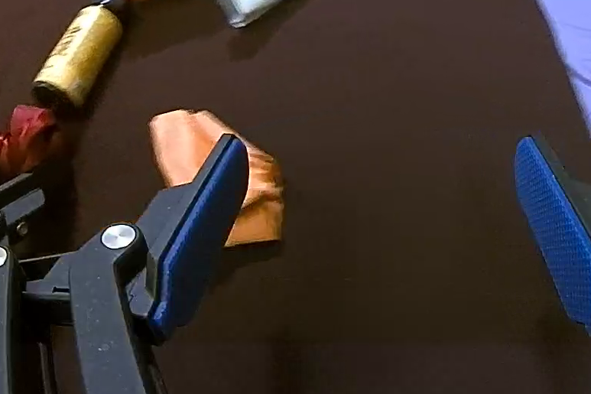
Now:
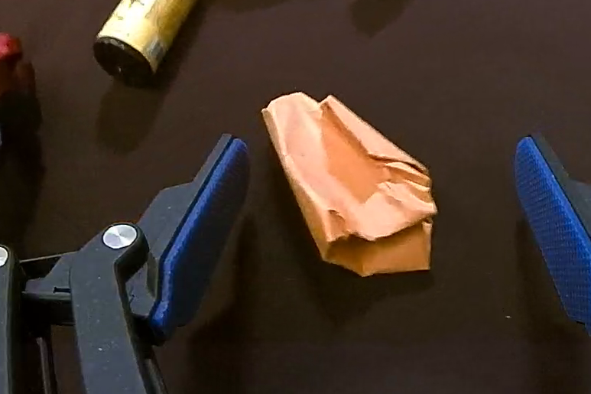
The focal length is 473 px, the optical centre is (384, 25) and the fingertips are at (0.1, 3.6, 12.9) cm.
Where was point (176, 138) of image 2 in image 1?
[96, 159]
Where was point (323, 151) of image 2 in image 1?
[193, 152]
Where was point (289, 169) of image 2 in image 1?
[165, 168]
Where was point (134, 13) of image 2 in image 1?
[59, 62]
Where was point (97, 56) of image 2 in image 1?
[34, 98]
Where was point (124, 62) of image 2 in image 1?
[55, 101]
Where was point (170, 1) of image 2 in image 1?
[88, 50]
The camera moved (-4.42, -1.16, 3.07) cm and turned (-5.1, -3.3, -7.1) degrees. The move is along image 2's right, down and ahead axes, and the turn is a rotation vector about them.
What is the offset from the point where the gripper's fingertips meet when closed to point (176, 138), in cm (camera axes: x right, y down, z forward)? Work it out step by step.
In image 1: (96, 159)
Lens distortion: too large to triangulate
Depth by eye: about 13.4 cm
Right of the camera: about -6.5 cm
Down from the camera: about 3.5 cm
Offset = (right, down, depth) - fingertips = (-6.5, 3.5, 13.4) - (0.1, 3.6, 12.9) = (-6.6, -0.1, 0.5) cm
Between the fingers? no
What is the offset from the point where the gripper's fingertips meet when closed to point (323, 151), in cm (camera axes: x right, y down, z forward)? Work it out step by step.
In image 1: (193, 152)
Lens distortion: too large to triangulate
Depth by eye: about 11.7 cm
Right of the camera = (x - centre x) * depth / focal length = (323 - 384) * 11.7 / 473 = -1.5 cm
Down from the camera = (y - centre y) * depth / focal length = (151 - 25) * 11.7 / 473 = 3.1 cm
Offset = (right, down, depth) - fingertips = (-1.5, 3.1, 11.7) - (0.1, 3.6, 12.9) = (-1.6, -0.5, -1.2) cm
Between the fingers? yes
